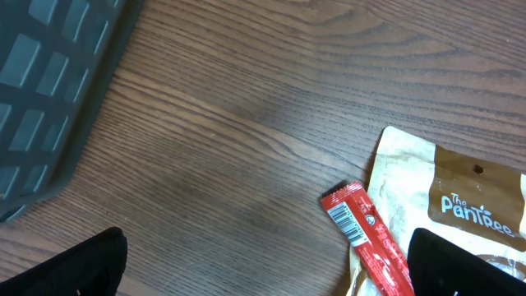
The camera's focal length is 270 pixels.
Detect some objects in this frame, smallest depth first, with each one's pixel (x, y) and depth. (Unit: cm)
- gray plastic basket: [59, 58], 15.3 cm
- white brown plastic bag: [477, 205], 19.7 cm
- red snack packet: [350, 206], 20.5 cm

